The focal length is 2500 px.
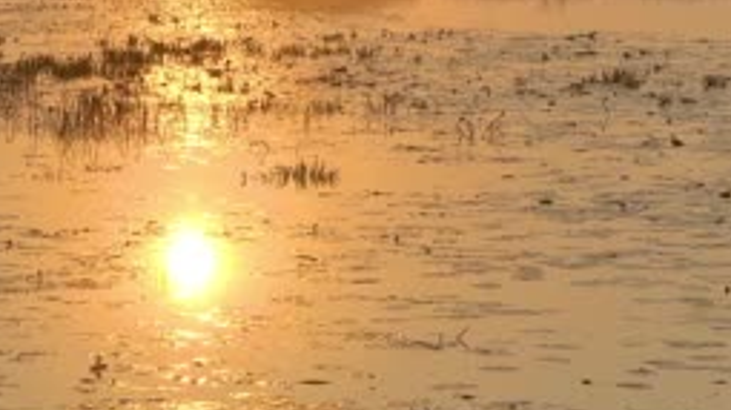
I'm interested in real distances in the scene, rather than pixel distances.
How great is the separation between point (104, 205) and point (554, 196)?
11.6ft

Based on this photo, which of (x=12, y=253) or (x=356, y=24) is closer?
(x=12, y=253)

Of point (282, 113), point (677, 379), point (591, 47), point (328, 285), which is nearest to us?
point (677, 379)

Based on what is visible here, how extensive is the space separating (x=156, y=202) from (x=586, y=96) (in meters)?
8.98

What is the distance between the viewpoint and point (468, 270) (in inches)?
639

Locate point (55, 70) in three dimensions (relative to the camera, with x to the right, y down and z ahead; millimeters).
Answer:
(-3491, -1521, 28114)

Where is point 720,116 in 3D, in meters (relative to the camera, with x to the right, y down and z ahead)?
(3.56, -0.89, 25.26)

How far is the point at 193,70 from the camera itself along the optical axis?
29.5 m

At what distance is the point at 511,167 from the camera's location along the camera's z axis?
2126cm

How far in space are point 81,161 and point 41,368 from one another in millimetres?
8073

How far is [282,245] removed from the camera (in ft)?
56.3

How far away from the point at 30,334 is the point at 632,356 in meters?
3.35

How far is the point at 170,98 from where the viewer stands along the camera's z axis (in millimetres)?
26001

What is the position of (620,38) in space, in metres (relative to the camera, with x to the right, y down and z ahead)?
(3.52, -2.29, 34.77)

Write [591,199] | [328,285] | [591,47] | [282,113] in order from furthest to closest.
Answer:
[591,47] > [282,113] > [591,199] > [328,285]

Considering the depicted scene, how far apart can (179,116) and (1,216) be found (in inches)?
258

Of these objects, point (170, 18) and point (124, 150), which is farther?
point (170, 18)

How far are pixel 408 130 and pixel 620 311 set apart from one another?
358 inches

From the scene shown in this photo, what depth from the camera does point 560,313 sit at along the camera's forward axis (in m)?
14.9

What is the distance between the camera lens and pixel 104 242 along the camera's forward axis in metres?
17.1

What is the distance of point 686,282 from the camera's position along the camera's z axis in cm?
1593

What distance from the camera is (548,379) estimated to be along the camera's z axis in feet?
43.2
